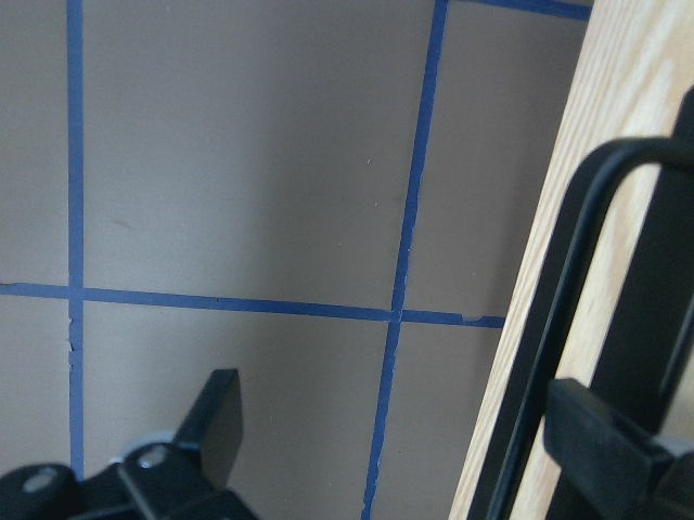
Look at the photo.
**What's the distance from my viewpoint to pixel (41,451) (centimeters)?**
about 40.0 centimeters

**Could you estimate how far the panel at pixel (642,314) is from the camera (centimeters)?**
about 14.9 centimeters

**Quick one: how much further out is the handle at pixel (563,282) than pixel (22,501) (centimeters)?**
about 4.6 centimeters

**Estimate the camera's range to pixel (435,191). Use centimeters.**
about 38.1 centimeters

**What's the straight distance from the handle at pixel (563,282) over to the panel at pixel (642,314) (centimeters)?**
about 3.6 centimeters

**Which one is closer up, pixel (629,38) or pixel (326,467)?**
pixel (629,38)

